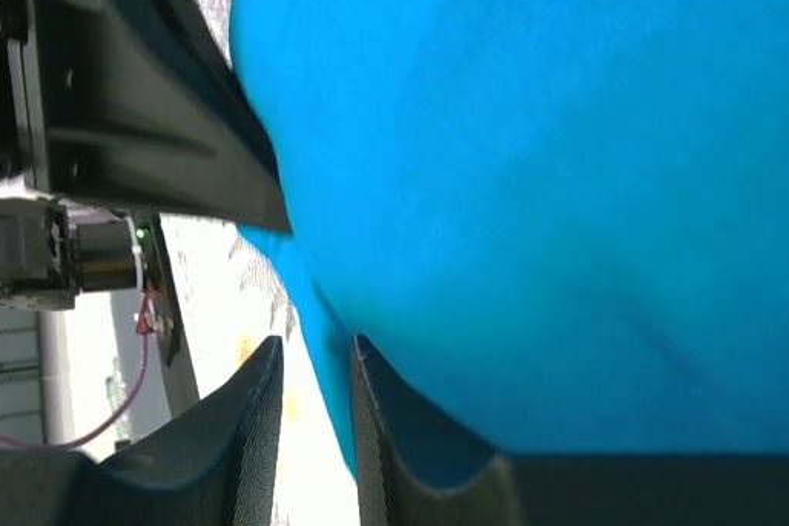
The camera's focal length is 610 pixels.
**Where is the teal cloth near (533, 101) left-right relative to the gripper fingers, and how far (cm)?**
Right 3.9 centimeters.

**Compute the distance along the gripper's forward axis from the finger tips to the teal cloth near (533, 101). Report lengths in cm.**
1.0 centimeters.

